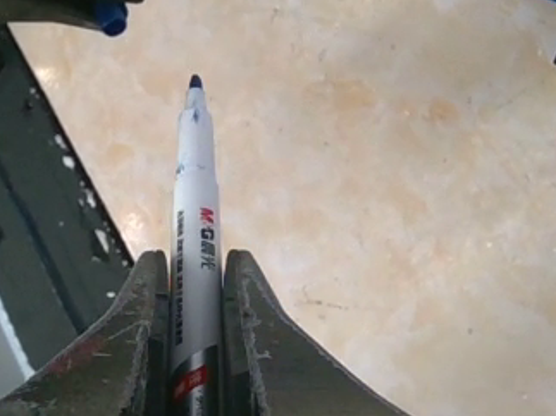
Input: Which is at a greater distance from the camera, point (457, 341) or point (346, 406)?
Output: point (457, 341)
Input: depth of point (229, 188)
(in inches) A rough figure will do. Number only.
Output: 17
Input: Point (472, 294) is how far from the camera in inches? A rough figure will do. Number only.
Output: 14
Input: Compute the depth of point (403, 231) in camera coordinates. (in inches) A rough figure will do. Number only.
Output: 15
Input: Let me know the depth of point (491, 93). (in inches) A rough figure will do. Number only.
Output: 14
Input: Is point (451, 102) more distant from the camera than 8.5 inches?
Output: yes
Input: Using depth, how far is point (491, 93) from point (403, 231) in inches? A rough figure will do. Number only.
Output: 3
